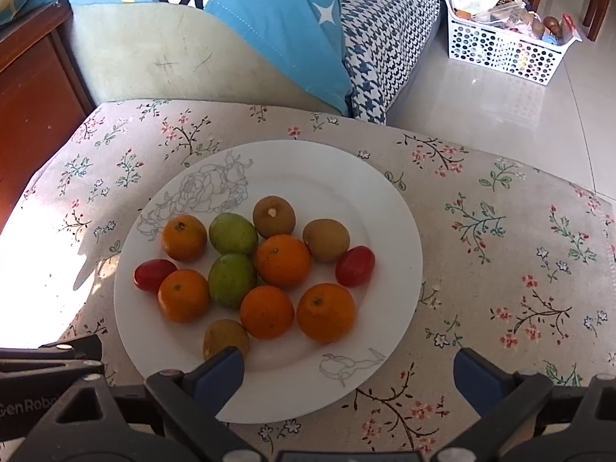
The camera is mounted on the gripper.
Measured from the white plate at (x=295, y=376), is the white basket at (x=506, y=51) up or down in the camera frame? up
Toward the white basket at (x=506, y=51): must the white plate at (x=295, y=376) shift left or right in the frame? right
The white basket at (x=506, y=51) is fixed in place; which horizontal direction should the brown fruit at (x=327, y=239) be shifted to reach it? right
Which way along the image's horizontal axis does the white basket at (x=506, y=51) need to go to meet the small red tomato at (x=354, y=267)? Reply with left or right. left
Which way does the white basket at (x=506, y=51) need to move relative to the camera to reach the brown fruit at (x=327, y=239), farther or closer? closer
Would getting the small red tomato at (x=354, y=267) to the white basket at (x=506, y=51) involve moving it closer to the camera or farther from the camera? farther
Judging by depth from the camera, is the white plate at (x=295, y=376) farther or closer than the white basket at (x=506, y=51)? closer
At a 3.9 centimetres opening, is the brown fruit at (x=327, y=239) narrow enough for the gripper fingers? Yes.
